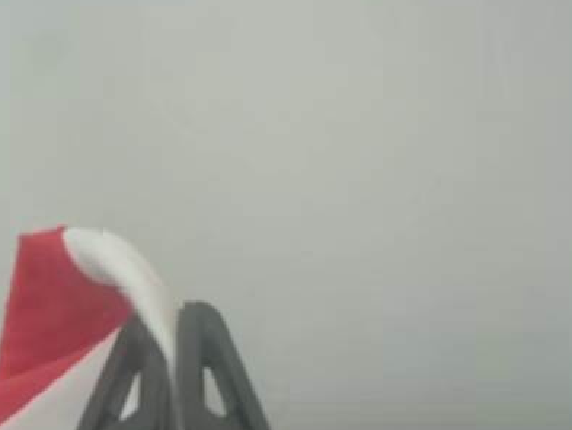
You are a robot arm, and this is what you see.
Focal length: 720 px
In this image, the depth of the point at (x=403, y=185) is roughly 482 mm.
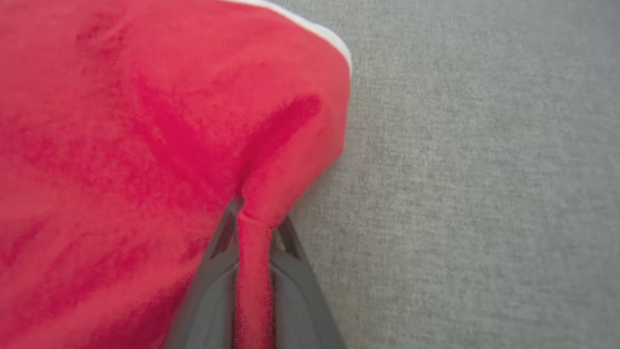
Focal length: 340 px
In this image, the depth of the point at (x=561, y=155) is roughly 128 mm.
